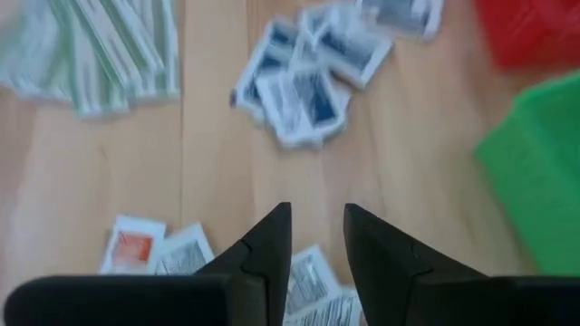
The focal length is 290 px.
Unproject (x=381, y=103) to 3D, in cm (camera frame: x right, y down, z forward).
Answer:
(6.1, -4.0, 19.6)

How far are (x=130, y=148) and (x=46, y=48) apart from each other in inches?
3.50

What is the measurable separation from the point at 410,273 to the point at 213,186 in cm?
13.6

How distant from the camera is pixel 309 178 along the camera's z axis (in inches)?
7.08

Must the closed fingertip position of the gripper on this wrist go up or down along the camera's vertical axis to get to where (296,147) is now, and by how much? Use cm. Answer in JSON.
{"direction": "up", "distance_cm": 2.9}

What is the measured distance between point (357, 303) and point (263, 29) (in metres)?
0.188

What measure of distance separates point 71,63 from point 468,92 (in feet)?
0.872

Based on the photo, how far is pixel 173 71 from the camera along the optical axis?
0.195 metres

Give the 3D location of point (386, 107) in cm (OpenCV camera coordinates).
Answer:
(6.4, -3.7, 19.6)

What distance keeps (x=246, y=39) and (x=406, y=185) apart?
145mm

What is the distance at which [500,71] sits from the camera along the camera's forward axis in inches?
8.16

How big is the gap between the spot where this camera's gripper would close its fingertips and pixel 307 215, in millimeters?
66

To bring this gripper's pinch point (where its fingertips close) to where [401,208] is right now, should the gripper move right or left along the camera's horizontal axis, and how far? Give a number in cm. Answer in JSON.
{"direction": "right", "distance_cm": 5.7}

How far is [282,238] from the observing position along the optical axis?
7.7 cm

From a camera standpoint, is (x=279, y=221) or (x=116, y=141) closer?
(x=279, y=221)

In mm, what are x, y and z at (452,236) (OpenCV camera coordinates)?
(97, 44, 174)

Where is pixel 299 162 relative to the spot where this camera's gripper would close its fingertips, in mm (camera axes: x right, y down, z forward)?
(-5, -19, 73)

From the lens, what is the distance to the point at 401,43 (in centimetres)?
21.0

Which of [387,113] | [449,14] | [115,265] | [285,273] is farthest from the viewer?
[449,14]

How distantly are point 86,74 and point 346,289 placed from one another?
0.208m

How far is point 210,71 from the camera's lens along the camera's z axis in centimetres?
19.7

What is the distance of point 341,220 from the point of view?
17.4 cm

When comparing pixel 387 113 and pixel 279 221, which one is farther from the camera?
pixel 387 113

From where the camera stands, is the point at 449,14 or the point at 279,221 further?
the point at 449,14

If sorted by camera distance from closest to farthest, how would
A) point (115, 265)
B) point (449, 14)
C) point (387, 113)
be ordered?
point (115, 265) < point (387, 113) < point (449, 14)

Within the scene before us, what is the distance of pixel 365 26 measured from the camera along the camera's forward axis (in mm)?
211

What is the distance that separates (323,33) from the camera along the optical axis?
203mm
